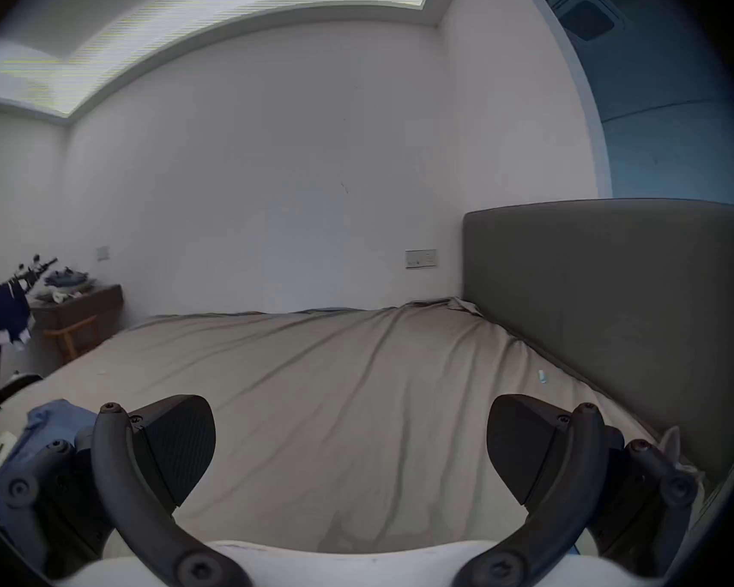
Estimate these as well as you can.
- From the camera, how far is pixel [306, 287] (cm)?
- ~127.8 cm
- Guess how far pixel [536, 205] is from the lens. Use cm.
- ~67.7 cm
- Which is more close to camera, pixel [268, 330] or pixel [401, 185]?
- pixel [268, 330]
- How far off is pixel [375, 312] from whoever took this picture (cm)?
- ~125.6 cm
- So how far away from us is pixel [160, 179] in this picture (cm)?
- ~100.6 cm
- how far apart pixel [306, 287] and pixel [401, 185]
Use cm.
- ~74.3 cm
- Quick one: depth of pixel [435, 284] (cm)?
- ~134.9 cm
